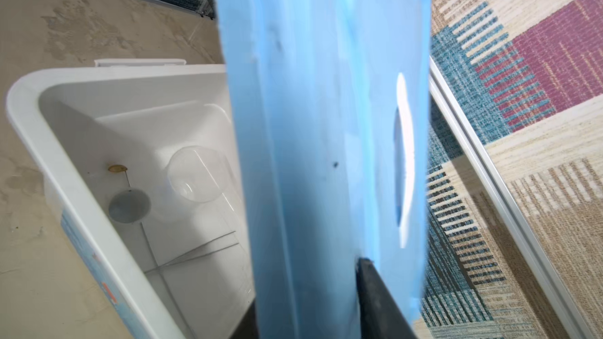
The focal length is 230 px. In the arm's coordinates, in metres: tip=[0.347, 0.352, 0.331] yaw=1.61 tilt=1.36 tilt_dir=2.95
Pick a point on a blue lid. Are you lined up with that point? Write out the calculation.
Blue lid: pixel (325, 10)
Spot straight below the gripper: (175, 327)
Offset right in the picture ≈ -0.060 m (measured parallel to the ground, though from here the point appears right of the landing spot)
Offset up in the picture ≈ 0.032 m
Picture right, in the arm's axes = (cos(yaw), sin(yaw)) = (cos(1.61), sin(1.61)) = (-0.039, 0.999)
Picture up, in the arm's axes = (-sin(yaw), cos(yaw)) = (-0.999, -0.039)
Move = offset right * picture right + offset up * picture up = -0.060 * (-0.039, 0.999) + 0.032 * (-0.999, -0.039) = (-0.030, -0.061) m
Target = tip + move = (0.347, 0.352) + (-0.030, -0.061) = (0.317, 0.291) m
Length of the move = sqrt((-0.030)^2 + (-0.061)^2) = 0.068 m
Lined up (within 0.02 m)? 0.068 >= 0.02, so no
